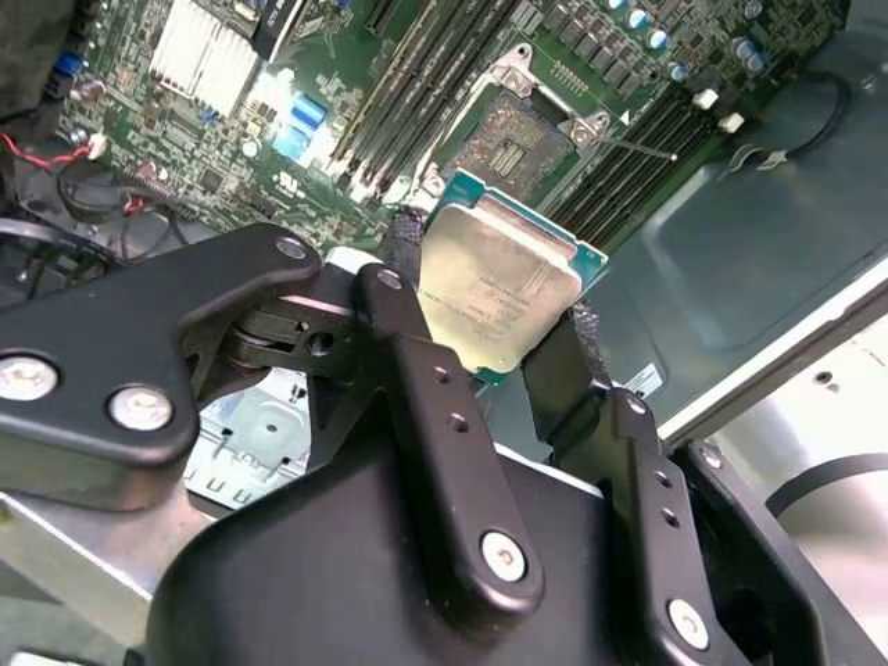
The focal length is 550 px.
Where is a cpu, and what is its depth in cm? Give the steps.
Position in the image: (500, 289)
Edges: (422, 242), (555, 324)
Span in the image = √((555 - 422)² + (324 - 242)²) = 156 px
Actual span ≈ 4.2 cm
Distance = focal length · actual span / span in the image = 550 · 4.2 / 156 = 14.8 cm
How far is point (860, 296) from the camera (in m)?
0.18
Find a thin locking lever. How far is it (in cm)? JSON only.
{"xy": [648, 149], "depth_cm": 30.3}
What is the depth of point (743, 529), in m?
0.10
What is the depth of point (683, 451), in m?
0.11
